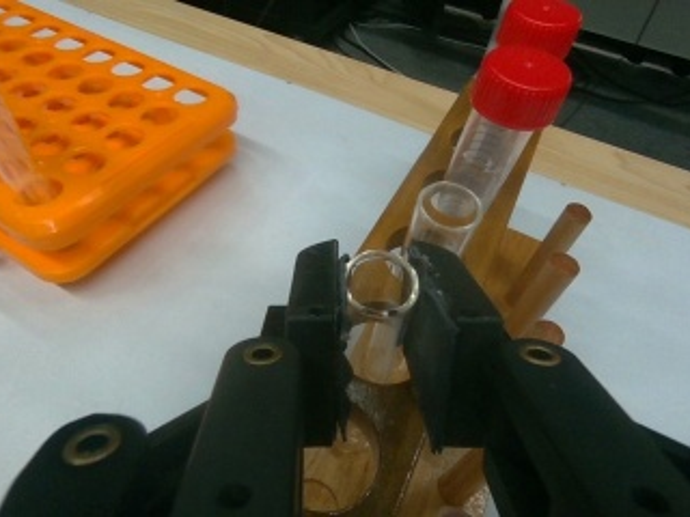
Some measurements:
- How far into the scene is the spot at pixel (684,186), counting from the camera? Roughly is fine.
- 34 cm.
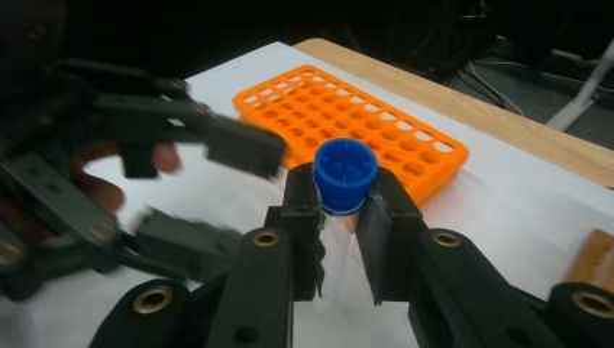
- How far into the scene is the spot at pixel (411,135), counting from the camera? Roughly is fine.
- 31 cm.
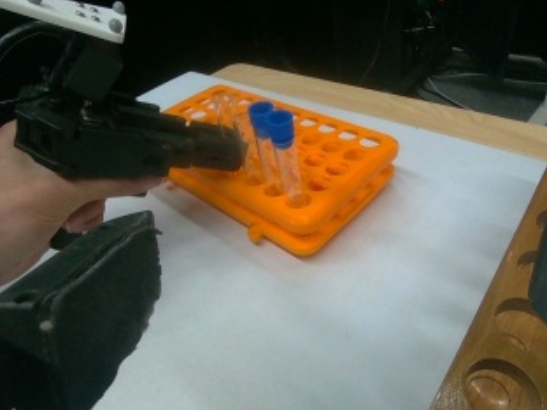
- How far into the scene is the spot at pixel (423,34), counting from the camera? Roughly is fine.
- 167 cm.
